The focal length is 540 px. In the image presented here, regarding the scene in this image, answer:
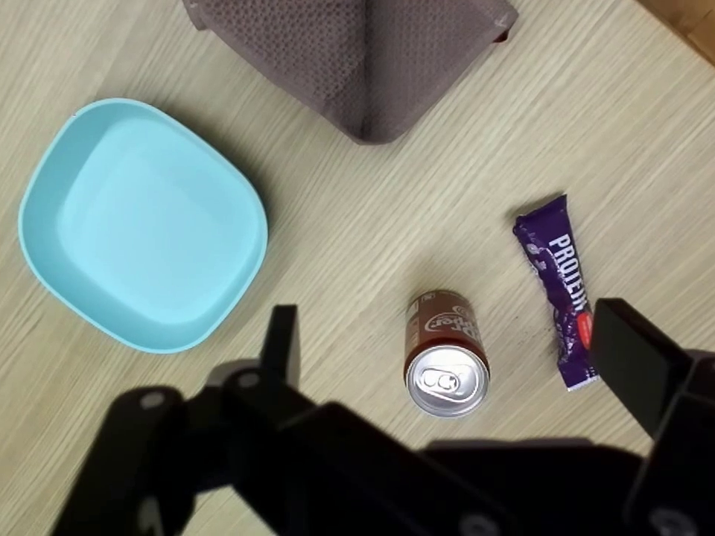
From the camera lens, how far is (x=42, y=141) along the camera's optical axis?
1.447 feet

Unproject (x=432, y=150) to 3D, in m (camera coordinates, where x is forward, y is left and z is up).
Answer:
(0.416, -0.057, 0.090)

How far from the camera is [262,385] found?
0.11 metres

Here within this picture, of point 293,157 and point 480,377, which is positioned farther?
point 293,157

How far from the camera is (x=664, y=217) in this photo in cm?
41.7

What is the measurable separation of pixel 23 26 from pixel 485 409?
0.49 m

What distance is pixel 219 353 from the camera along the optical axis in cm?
48.7

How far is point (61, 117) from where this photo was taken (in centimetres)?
43.4

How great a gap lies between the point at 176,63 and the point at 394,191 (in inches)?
7.66

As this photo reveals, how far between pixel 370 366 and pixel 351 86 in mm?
237

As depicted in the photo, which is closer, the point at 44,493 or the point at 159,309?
the point at 159,309

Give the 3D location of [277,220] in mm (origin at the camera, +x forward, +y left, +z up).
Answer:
(445, 66, 39)

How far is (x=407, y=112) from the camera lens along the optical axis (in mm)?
407

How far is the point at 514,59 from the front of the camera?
39.2cm

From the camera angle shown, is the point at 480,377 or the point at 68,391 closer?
the point at 480,377

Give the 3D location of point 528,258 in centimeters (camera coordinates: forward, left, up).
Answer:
(42.4, -13.2, 0.7)

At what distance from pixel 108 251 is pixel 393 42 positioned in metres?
0.29

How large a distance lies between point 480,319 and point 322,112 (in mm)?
214

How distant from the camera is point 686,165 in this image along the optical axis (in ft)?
1.32

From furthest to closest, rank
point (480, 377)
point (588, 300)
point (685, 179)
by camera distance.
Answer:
1. point (588, 300)
2. point (685, 179)
3. point (480, 377)

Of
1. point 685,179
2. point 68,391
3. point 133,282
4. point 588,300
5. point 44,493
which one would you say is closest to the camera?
point 685,179

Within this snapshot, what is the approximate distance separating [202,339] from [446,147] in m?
0.25

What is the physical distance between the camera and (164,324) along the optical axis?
0.48 metres
